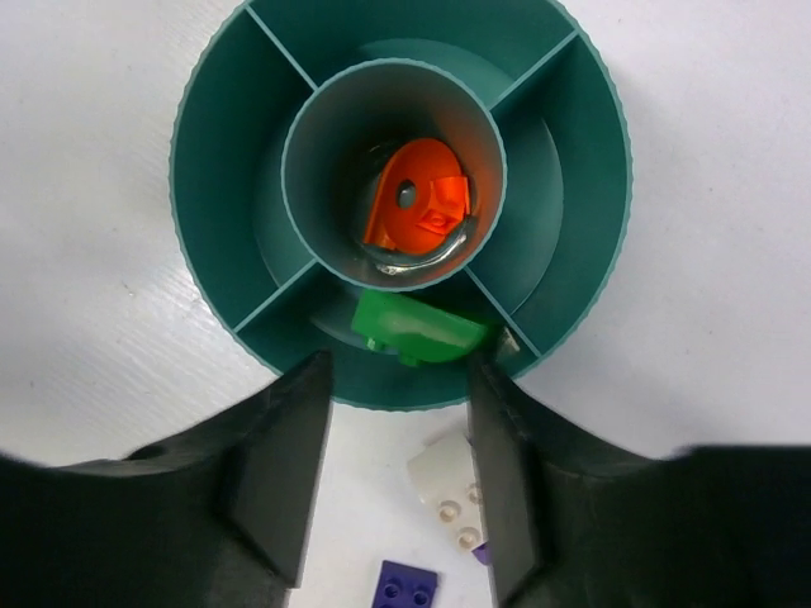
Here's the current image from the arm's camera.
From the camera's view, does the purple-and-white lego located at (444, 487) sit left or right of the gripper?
right

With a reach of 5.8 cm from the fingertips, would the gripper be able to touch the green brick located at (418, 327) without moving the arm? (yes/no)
yes

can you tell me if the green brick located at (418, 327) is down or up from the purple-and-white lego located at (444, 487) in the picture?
up

